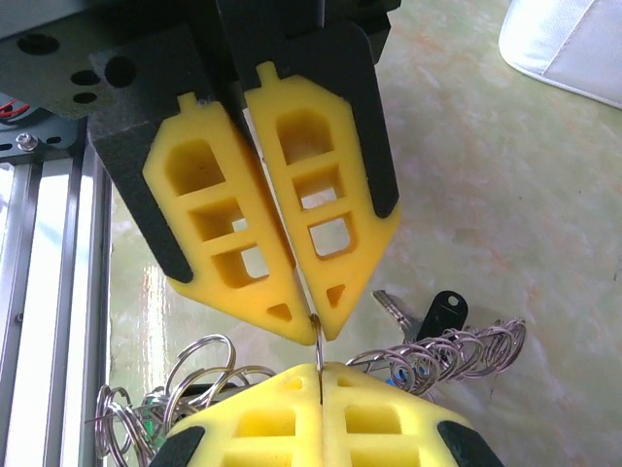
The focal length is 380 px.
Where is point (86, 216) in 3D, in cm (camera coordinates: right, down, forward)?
(-16.2, -1.3, 26.8)

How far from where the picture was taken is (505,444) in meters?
0.208

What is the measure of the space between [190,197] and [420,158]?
245 mm

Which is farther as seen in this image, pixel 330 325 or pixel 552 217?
pixel 552 217

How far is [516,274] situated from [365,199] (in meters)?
0.212

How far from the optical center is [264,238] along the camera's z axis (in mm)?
84

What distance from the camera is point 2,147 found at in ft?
0.926

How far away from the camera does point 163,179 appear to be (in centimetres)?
7.7

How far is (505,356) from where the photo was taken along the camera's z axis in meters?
0.220

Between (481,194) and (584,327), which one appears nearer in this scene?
(584,327)

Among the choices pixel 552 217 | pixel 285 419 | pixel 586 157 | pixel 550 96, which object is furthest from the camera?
pixel 550 96

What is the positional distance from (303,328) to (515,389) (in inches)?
7.44

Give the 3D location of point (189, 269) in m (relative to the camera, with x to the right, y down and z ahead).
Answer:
(-0.028, 0.008, 0.084)

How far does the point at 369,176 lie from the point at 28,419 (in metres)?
0.246

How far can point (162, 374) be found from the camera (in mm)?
221

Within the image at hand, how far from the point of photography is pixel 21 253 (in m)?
0.255

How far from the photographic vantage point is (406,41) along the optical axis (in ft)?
1.153
